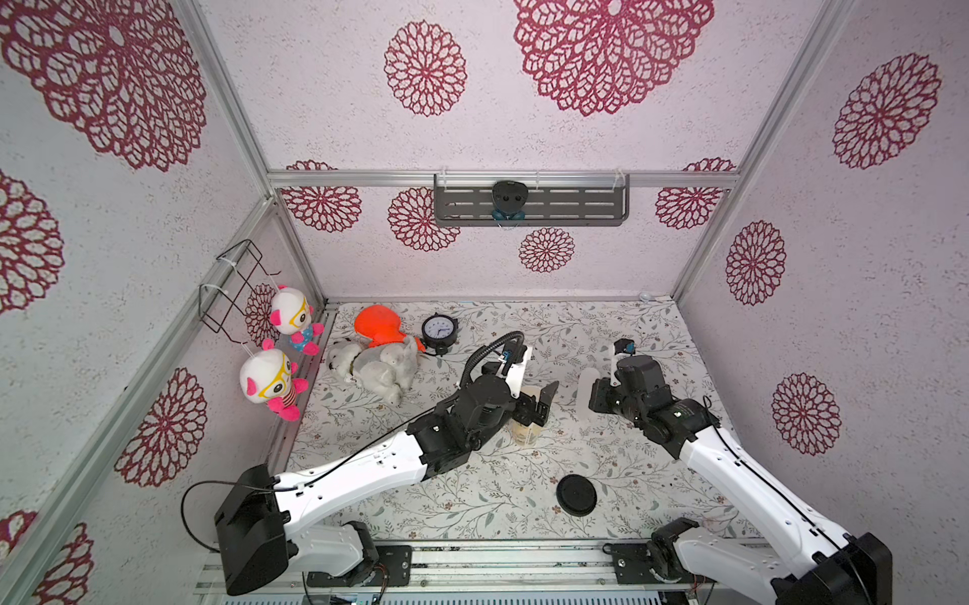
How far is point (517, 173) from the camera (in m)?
0.94
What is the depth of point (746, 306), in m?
0.97
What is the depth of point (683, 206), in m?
1.04
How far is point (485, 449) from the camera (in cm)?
91.9
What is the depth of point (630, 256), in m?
1.17
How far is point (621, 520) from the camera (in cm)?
81.7
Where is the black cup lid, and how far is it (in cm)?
(576, 493), 83.8 cm
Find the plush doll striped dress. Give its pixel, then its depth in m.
(267, 376), 0.816 m
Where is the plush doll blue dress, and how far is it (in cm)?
(291, 313), 94.7 cm
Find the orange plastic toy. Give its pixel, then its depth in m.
(381, 323), 1.081 m
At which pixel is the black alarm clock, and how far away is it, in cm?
(440, 331), 111.8 cm
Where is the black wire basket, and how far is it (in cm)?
(226, 302), 77.0 cm
